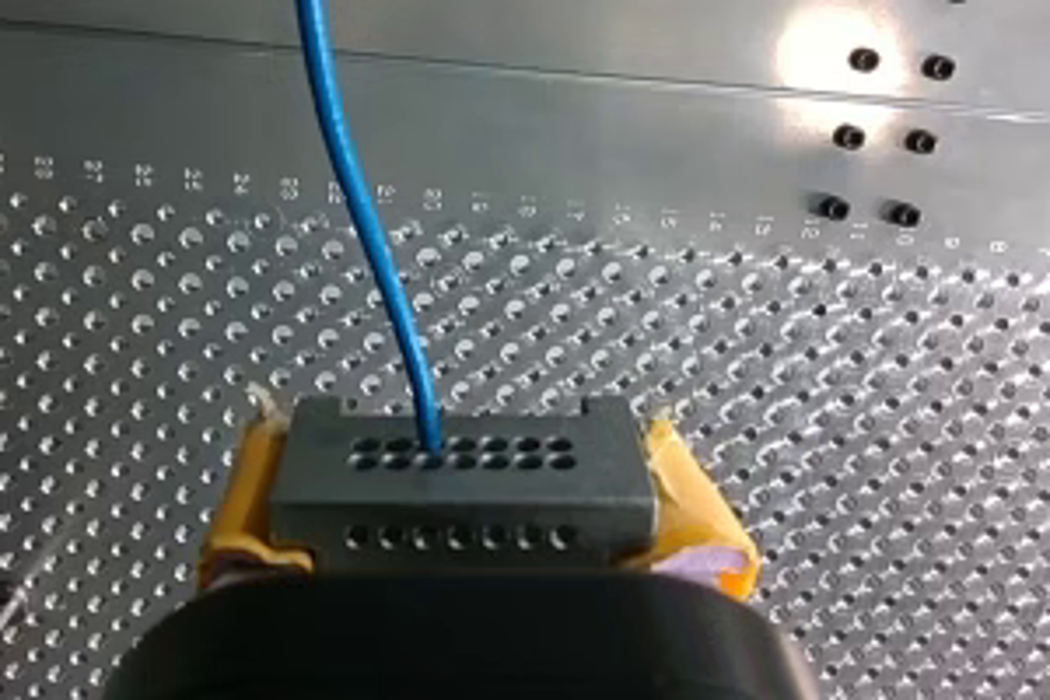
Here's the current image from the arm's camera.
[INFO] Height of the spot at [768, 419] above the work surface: 0.0 cm
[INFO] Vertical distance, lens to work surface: 43.2 cm
